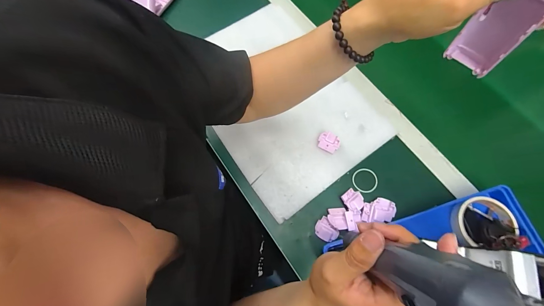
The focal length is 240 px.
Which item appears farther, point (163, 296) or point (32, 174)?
point (163, 296)

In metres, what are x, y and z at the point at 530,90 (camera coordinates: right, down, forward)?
(0.573, -0.140, 0.543)

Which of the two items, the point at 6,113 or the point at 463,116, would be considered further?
the point at 463,116

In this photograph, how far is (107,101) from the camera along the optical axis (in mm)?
182

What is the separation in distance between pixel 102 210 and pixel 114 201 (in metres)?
0.016

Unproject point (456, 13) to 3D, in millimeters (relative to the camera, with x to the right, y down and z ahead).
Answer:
(132, -100, 175)

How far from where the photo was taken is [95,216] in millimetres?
175

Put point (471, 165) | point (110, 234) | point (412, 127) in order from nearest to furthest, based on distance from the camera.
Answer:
point (110, 234), point (412, 127), point (471, 165)

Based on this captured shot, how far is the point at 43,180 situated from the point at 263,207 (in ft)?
1.020

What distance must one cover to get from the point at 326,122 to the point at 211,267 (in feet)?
0.998

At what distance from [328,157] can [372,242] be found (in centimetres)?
26.3

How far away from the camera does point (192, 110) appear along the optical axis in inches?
10.23

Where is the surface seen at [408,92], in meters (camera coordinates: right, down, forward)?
(0.421, -0.187, 0.756)

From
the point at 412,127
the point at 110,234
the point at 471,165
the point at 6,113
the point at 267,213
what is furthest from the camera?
the point at 471,165

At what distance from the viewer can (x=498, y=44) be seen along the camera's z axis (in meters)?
0.221

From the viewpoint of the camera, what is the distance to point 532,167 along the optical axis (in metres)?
0.548

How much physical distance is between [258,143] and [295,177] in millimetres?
92

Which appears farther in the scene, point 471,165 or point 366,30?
point 471,165

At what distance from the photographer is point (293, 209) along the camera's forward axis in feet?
1.365

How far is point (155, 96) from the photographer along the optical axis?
0.215 metres

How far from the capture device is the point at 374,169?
0.440 metres

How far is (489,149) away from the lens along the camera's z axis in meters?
0.606

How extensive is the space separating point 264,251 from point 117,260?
433mm
